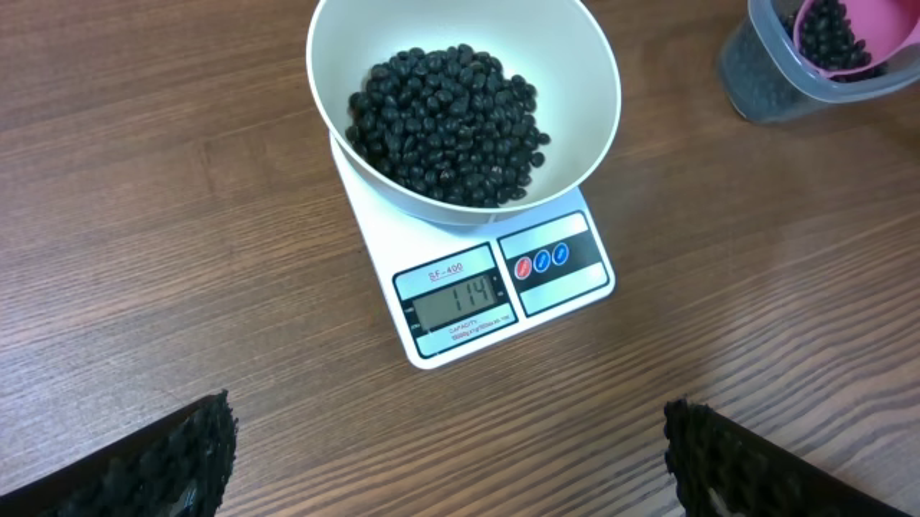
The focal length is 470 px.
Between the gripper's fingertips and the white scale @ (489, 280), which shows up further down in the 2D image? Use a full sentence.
In the 2D image, the gripper's fingertips appear further down.
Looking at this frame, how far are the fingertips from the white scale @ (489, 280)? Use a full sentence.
The gap from the gripper tips to the white scale @ (489, 280) is around 20.6cm.
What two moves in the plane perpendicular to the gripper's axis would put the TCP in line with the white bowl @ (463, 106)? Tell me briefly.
It's 0.1cm right and 3.1cm up.
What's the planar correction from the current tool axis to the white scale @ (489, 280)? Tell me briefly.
It's 1.8cm right and 7.2cm down in the gripper's frame.
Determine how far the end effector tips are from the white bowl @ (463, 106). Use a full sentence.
Distance from the claw tips to the white bowl @ (463, 106) is estimated at 22.7cm.
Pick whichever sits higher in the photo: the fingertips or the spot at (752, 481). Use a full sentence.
In the photo, the fingertips appear higher than the spot at (752, 481).
